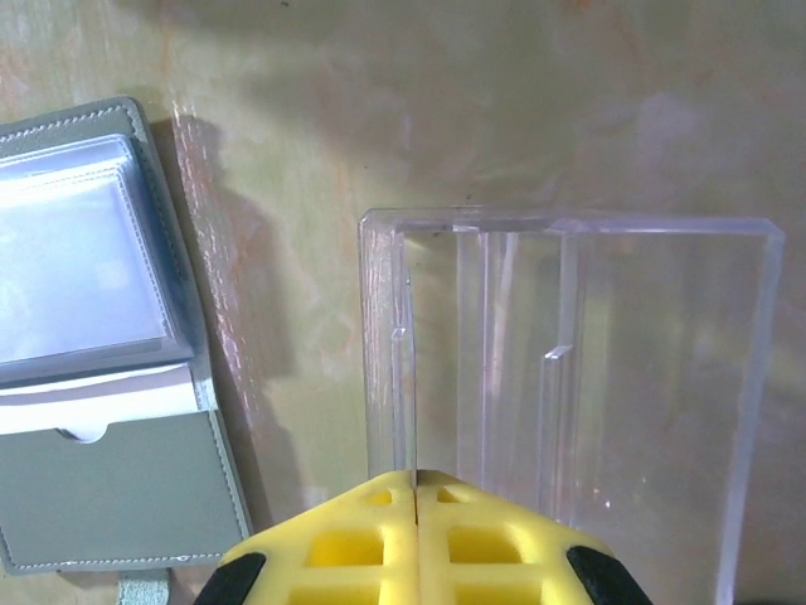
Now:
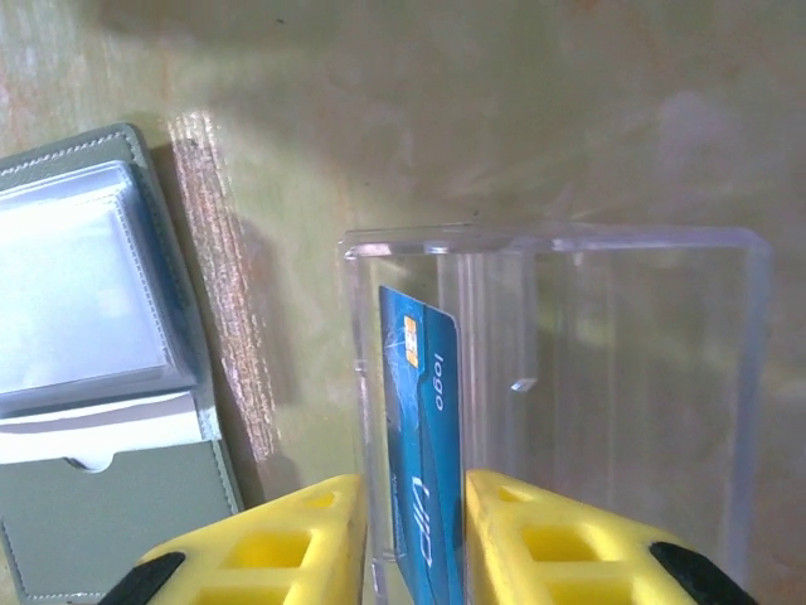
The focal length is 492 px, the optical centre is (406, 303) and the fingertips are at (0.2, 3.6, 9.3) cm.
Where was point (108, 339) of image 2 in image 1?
[105, 311]
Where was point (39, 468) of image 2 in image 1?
[28, 439]
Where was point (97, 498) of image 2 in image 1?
[88, 468]
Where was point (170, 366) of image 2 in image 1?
[169, 337]
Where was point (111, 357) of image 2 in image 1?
[107, 329]
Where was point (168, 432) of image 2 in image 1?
[163, 403]
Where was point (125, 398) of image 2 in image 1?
[120, 370]
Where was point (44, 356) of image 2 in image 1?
[37, 327]
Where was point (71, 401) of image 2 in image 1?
[63, 373]
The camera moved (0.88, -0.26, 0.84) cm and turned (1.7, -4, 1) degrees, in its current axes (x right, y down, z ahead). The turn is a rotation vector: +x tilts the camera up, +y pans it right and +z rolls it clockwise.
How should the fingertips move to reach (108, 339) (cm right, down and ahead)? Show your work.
Match in image 1: (105, 311)
Lens distortion: small
Without the rotation = (105, 311) rotated by (-1.7, 4, -1) degrees = (150, 330)
Parallax in x = 150 - 108 = 42 px
Pixels from centre = 150 - 406 = -256 px
Depth = (focal length * move right - pixels from centre * move ahead) / parallax = (492 * 0.88 - (-256) * 0.84) / 42 = (432.96 - (-215.04)) / 42 = 648 / 42 = 15.4 cm
Right of the camera = (x - centre x) * depth / focal length = (108 - 406) * 15.4 / 492 = -9.3 cm
Down from the camera = (y - centre y) * depth / focal length = (339 - 303) * 15.4 / 492 = 1.1 cm
Offset = (right, down, depth) - fingertips = (-9.3, 1.1, 15.4) - (0.2, 3.6, 9.3) = (-9.5, -2.5, 6.1) cm
Between the fingers? no
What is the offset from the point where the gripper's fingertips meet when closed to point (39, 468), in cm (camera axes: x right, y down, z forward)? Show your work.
Match in image 1: (28, 439)
Lens distortion: small
Without the rotation = (28, 439) rotated by (-1.7, 4, -1) degrees = (79, 454)
Parallax in x = 79 - 39 = 40 px
Pixels from centre = 79 - 406 = -327 px
Depth = (focal length * move right - pixels from centre * move ahead) / parallax = (492 * 0.88 - (-327) * 0.84) / 40 = (432.96 - (-274.68)) / 40 = 707.64 / 40 = 17.7 cm
Right of the camera: about -13.4 cm
Down from the camera: about 6.0 cm
Offset = (right, down, depth) - fingertips = (-13.4, 6.0, 17.7) - (0.2, 3.6, 9.3) = (-13.6, 2.4, 8.4) cm
Between the fingers? no
